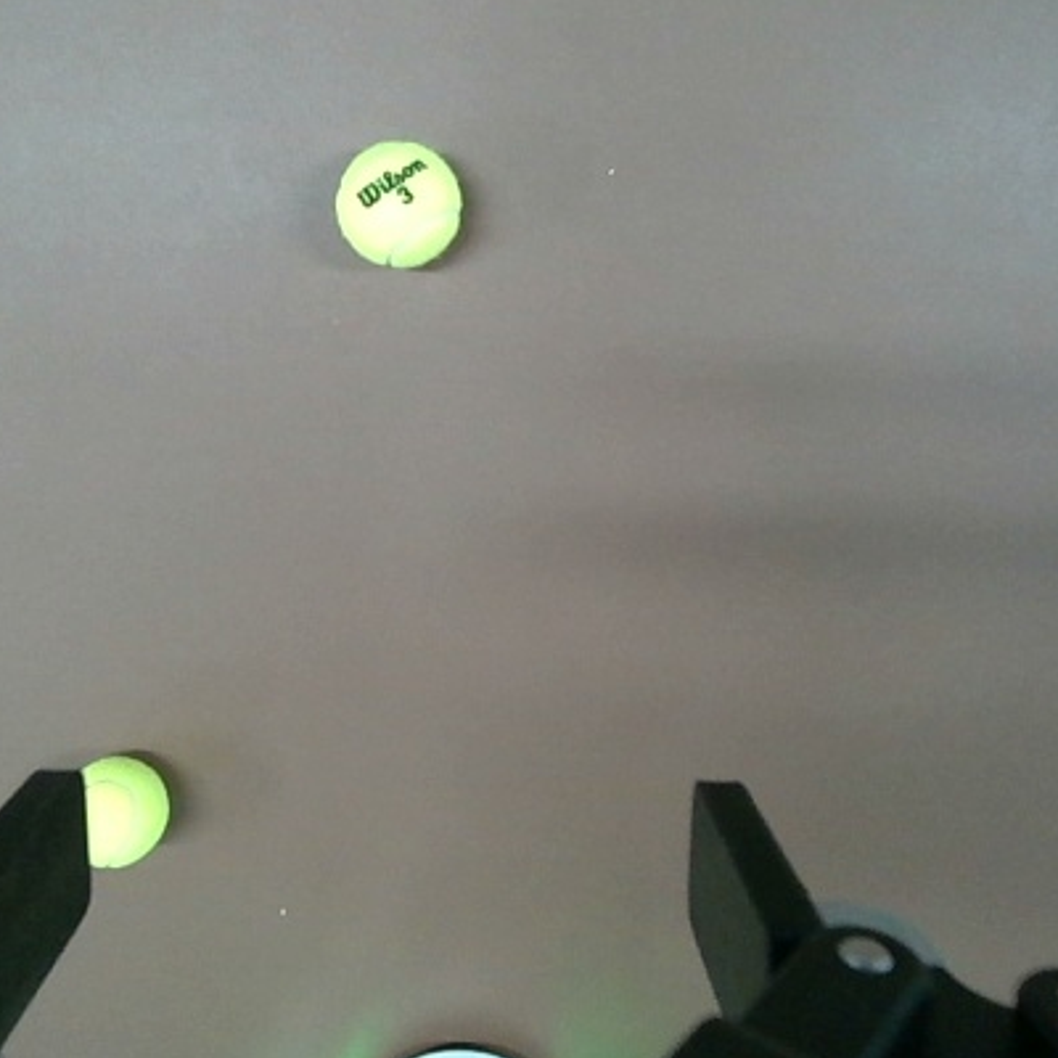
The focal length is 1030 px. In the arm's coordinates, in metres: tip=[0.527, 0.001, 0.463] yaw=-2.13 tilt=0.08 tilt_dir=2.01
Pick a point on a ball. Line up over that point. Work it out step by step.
Ball: at (398, 199)
Going straight down, the gripper lands at: (474, 430)
Offset right in the image ~ -0.036 m
Offset up in the image ~ 0.133 m
Image right, in the arm's axes = (cos(yaw), sin(yaw)) = (cos(-2.13), sin(-2.13)) = (-0.531, -0.848)
Image up, in the arm's axes = (-sin(yaw), cos(yaw)) = (0.848, -0.531)
Move = offset right * image right + offset up * image up = -0.036 * (-0.531, -0.848) + 0.133 * (0.848, -0.531) = (0.132, -0.040) m
Goal = tip + move = (0.527, 0.001) + (0.132, -0.040) = (0.659, -0.039) m
Distance to move = sqrt(0.132**2 + (-0.040)**2) = 0.138 m
Lined up before the move (within 0.02 m)? 0.138 >= 0.02, so no
